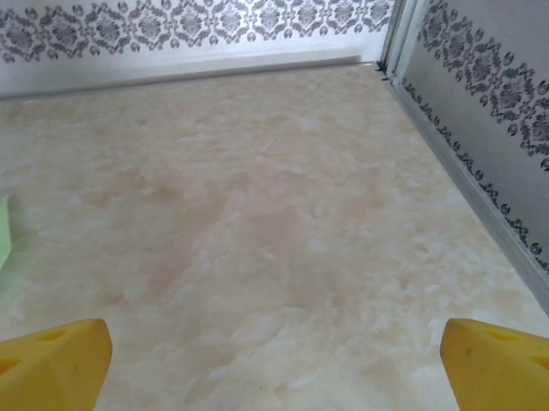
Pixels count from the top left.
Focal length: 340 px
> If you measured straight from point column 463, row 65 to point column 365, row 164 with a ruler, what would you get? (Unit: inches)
I get 8.2 inches.
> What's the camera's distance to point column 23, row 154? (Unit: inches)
It's roughly 16.7 inches from the lens.
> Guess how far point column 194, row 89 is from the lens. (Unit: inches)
Roughly 20.3 inches from the viewpoint.
